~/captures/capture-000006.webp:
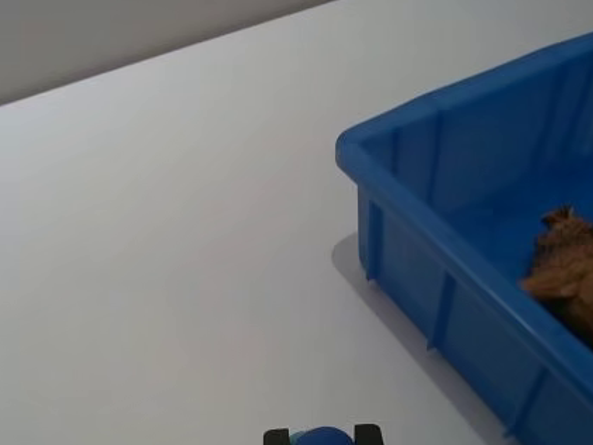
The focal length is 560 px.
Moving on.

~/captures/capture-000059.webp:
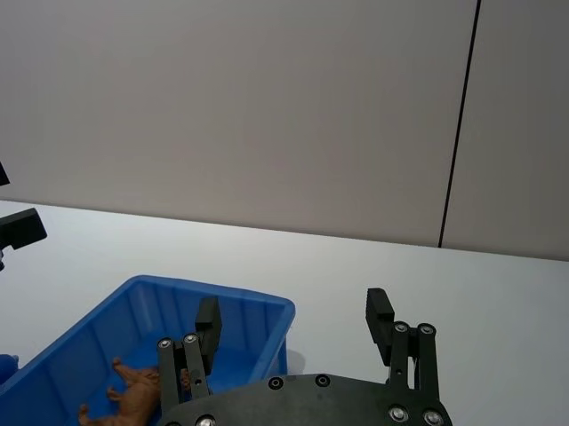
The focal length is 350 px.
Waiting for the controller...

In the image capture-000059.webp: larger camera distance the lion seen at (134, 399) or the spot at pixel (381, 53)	the spot at pixel (381, 53)
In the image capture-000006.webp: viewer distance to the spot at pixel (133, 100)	38 cm
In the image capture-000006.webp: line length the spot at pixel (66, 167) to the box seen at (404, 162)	20 cm
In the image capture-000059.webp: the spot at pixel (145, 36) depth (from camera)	53 cm
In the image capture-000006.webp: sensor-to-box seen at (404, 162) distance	24 cm
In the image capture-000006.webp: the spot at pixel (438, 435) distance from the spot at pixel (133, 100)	29 cm
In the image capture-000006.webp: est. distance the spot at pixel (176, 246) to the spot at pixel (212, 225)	2 cm
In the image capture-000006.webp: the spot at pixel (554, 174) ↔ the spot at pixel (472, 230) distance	7 cm
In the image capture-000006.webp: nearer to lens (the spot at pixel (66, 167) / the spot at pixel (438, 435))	the spot at pixel (438, 435)
